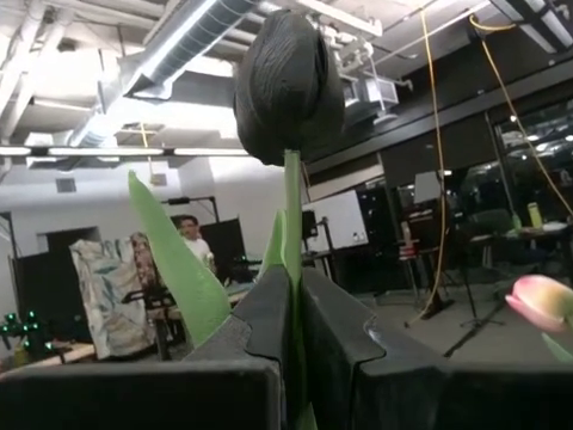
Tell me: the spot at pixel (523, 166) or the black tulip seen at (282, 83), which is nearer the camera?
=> black tulip seen at (282, 83)
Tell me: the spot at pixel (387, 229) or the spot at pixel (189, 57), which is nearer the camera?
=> spot at pixel (189, 57)
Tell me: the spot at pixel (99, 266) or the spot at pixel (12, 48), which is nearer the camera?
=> spot at pixel (12, 48)
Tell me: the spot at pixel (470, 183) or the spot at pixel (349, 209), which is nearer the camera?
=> spot at pixel (470, 183)
